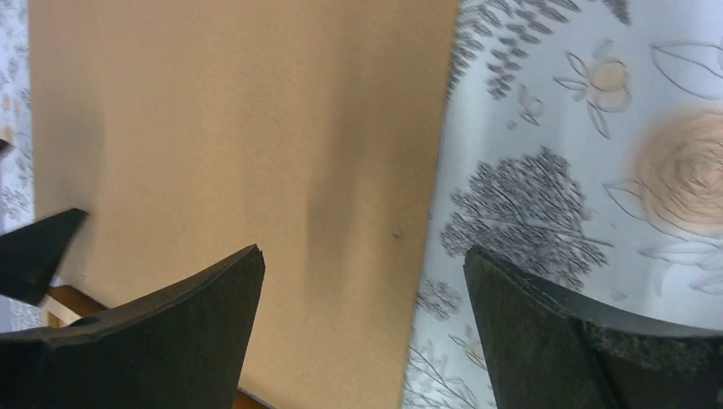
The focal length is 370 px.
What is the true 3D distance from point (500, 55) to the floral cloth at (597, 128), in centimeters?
4.4 cm.

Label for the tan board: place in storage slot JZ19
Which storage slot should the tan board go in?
Slot JZ19

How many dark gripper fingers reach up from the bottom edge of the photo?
There are two dark gripper fingers.

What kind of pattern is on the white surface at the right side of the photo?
Flowers and leaves

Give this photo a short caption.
Gripper above a tan board on floral fabric

